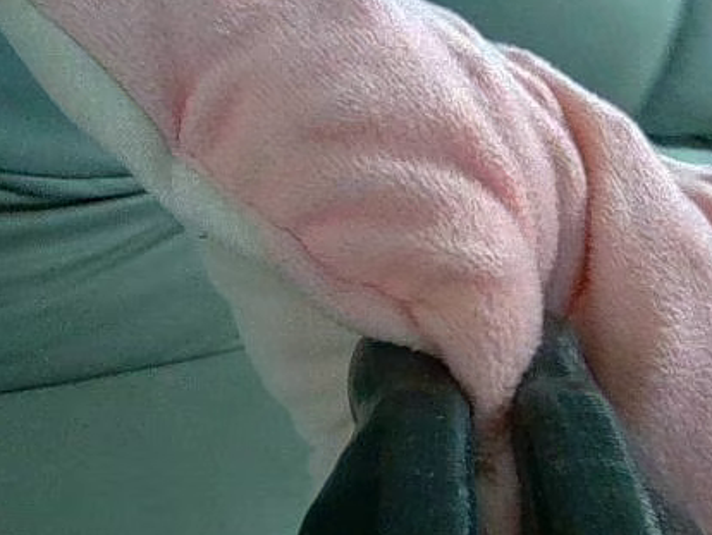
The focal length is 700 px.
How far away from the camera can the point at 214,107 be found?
0.100 m

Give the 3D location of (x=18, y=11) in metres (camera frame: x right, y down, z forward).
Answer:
(-0.049, -0.038, 0.111)

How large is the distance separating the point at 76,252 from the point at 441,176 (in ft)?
1.709

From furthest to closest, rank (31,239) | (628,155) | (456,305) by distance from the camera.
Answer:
(31,239)
(628,155)
(456,305)

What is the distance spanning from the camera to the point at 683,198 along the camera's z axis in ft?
0.354

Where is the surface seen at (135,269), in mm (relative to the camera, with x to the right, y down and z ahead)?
(-180, 2, 597)

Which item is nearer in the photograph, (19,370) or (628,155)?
(628,155)

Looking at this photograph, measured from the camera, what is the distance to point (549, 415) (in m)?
0.068

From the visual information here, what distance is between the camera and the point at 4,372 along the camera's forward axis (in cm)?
54.4

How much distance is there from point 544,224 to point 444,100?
0.022 m

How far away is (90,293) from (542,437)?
0.554 metres

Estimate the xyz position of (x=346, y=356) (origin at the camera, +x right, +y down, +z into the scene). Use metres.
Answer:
(-0.001, 0.013, 0.099)

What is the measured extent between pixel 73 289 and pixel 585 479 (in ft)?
1.821

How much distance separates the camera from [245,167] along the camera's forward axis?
3.81 inches

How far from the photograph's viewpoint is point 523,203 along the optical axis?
9.0cm

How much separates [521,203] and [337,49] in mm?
32

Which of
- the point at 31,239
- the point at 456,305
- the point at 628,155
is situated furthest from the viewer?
the point at 31,239

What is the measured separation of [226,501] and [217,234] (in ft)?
1.542

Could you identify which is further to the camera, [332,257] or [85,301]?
[85,301]

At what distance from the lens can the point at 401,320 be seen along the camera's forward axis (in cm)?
8.4

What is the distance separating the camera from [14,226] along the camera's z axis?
52.1 centimetres

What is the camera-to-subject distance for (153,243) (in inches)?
23.78

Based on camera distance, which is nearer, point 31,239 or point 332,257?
point 332,257
